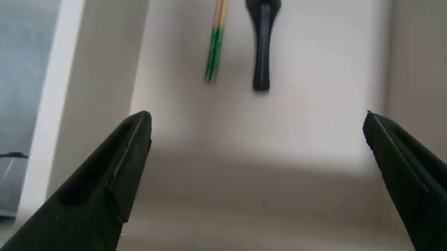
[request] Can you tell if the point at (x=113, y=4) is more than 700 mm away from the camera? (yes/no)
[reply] No
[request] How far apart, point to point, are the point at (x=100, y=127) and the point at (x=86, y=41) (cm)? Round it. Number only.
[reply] 9
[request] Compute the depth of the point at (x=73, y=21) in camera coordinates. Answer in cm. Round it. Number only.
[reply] 24
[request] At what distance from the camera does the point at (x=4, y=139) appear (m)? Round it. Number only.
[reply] 0.76
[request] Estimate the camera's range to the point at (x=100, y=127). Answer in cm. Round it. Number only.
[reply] 29
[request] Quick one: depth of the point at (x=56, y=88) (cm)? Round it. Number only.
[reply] 23
